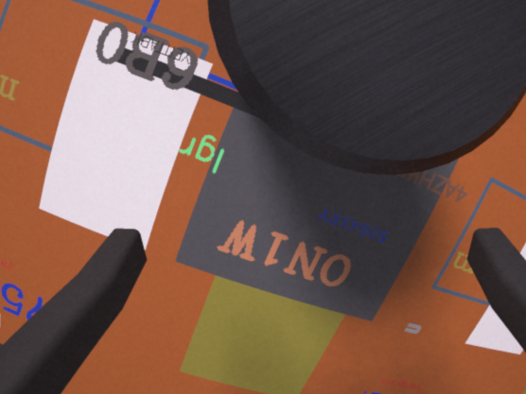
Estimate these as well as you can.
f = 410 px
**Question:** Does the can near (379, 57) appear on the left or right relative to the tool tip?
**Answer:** right

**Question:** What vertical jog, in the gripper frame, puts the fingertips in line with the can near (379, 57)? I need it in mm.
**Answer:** 45 mm up

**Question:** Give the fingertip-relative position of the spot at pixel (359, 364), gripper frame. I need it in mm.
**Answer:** 30 mm right, 146 mm down, 79 mm forward

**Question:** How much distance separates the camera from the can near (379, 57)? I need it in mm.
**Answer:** about 72 mm

